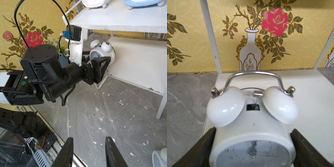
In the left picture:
1. gripper to the twin-bell clock @ 102,51 move?? left right up down fwd back
1.9 inches to the right / 0.9 inches up / 11.0 inches forward
